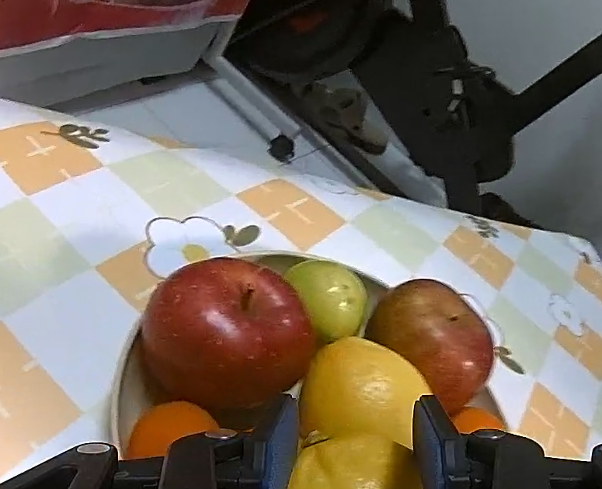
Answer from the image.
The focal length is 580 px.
Estimate how far from the lens point (212,70) is.
A. 2174 mm
B. 1305 mm
B
camera-to-point (116,183) minus camera-to-point (26,221)?
A. 46 mm
B. 69 mm
A
From where this photo was taken, how far away is point (450,312)?
A. 94 mm
B. 132 mm
C. 262 mm
D. 186 mm
C
What distance is point (182,43) from the camera at?
A. 2360 mm
B. 1151 mm
B
